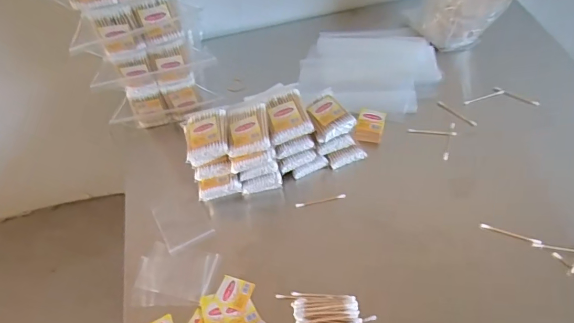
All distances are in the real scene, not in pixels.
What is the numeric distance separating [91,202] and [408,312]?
90.9cm

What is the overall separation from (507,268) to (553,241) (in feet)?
0.24

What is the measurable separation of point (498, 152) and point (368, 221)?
0.756ft

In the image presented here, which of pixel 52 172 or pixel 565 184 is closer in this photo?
pixel 565 184

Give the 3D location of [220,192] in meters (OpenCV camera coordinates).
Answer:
(-0.090, 0.043, 0.568)

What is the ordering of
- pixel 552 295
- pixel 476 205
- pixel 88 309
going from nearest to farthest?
pixel 552 295, pixel 476 205, pixel 88 309

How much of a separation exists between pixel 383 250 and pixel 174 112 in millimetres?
394

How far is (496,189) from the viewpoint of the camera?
0.59 metres

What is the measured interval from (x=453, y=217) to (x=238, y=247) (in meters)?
0.29

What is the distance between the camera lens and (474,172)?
0.61 metres

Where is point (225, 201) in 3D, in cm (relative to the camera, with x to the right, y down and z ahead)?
(-9.3, 6.0, 62.5)

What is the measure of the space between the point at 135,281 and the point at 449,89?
0.63 m

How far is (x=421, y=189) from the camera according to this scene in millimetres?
593

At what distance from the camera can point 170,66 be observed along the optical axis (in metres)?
0.62

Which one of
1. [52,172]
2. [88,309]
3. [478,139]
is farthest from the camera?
[52,172]

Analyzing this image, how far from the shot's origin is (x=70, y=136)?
1079mm

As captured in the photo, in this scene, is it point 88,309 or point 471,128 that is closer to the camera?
point 471,128

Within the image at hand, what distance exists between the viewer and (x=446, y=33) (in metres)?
0.72

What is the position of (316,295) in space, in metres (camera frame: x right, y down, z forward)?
(0.037, 0.166, 0.514)

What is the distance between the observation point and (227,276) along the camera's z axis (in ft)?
1.77

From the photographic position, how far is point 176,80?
64.1cm

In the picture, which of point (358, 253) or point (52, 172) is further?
point (52, 172)

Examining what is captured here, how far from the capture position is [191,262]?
21.87 inches
